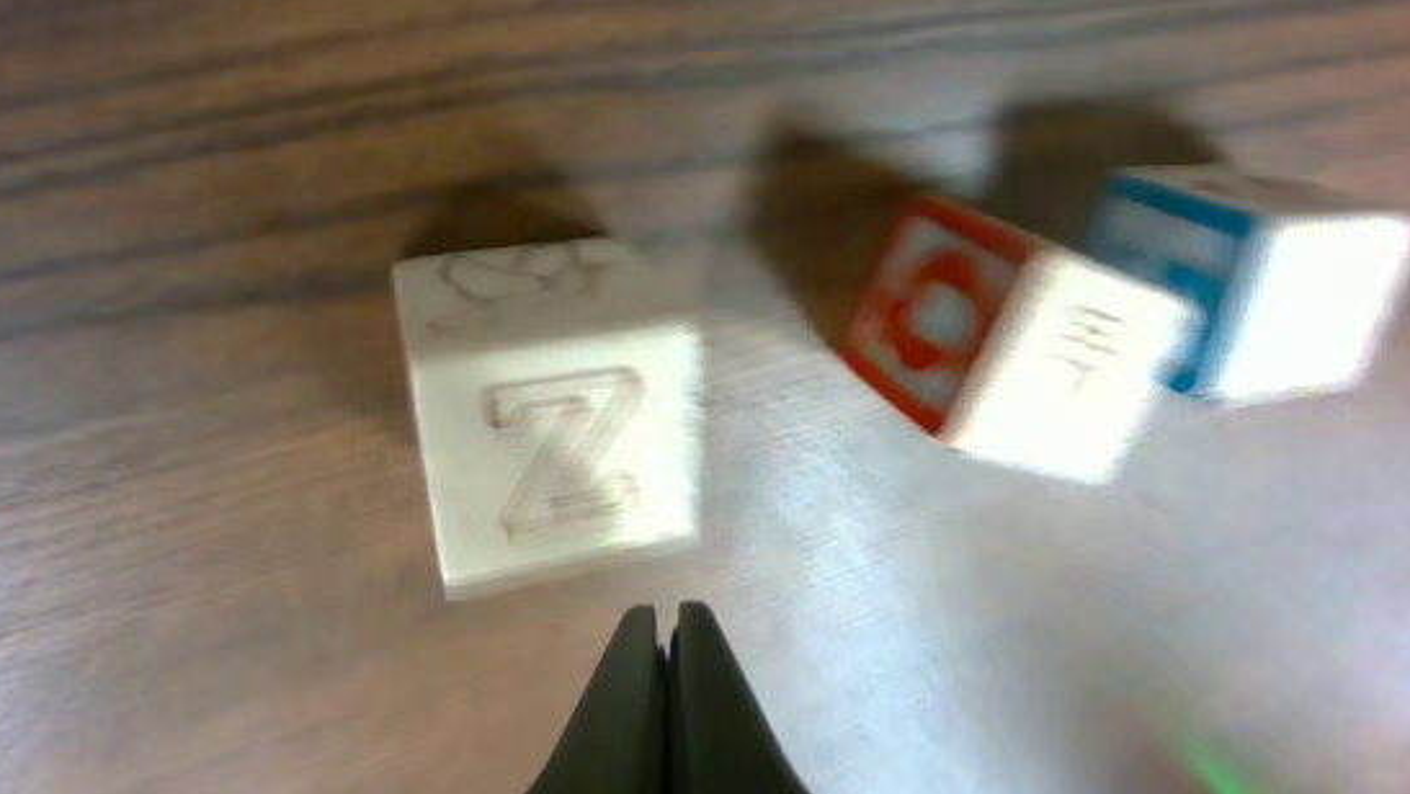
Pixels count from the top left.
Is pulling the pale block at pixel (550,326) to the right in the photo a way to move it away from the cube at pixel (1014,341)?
No.

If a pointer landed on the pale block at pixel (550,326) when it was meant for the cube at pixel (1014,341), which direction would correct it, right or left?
Right.

